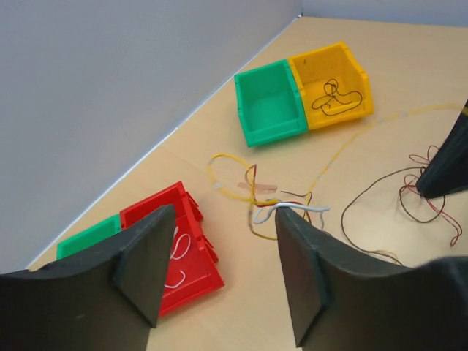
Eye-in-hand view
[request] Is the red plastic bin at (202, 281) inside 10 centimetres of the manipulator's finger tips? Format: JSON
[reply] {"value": false}
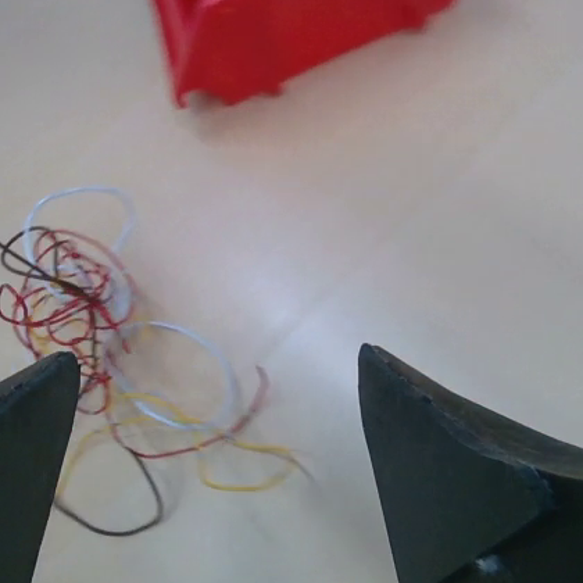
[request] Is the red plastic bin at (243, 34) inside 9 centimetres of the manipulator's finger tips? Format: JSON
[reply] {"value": false}
